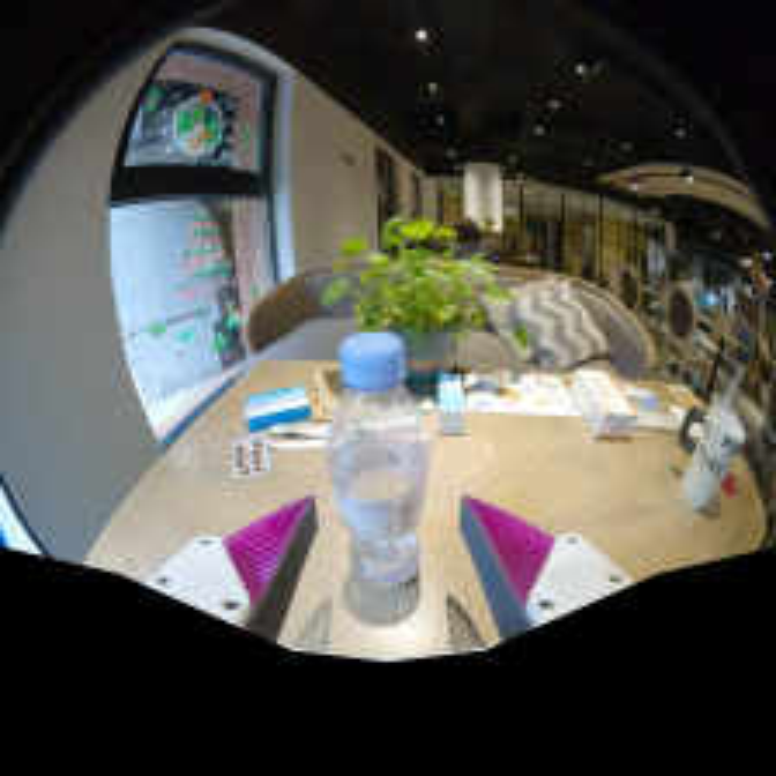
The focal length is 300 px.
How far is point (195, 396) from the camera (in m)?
1.12
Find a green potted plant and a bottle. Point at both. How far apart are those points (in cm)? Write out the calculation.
Green potted plant: at (413, 285), depth ≈ 45.8 cm
Bottle: at (379, 441), depth ≈ 14.2 cm
Difference in the image plane ≈ 19.0 cm
Depth difference = 45.8 - 14.2 = 31.6 cm
Total distance = √(difference in the image plane² + depth difference²) = √(19.0² + 31.6²) = 36.9 cm
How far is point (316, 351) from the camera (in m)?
1.19
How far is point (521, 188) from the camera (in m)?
4.64
